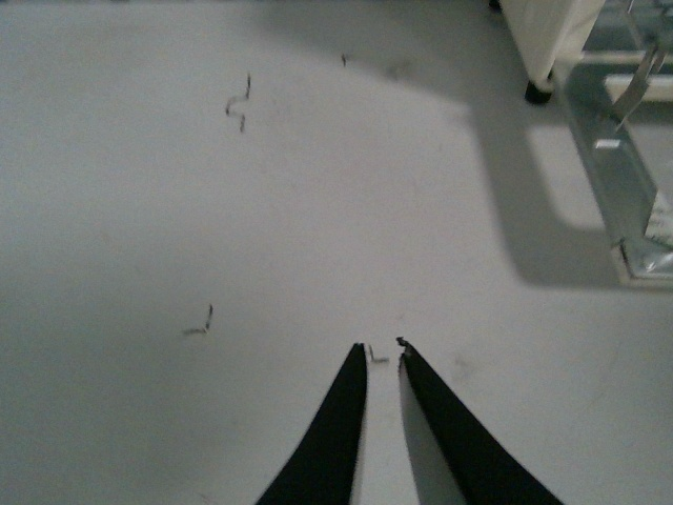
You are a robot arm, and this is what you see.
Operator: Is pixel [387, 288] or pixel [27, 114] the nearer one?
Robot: pixel [387, 288]
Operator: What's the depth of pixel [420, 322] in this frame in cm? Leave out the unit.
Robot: 20.8
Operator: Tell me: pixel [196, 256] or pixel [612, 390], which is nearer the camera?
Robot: pixel [612, 390]
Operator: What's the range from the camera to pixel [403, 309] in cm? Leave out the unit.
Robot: 21.2
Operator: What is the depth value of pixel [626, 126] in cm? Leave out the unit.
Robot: 22.3
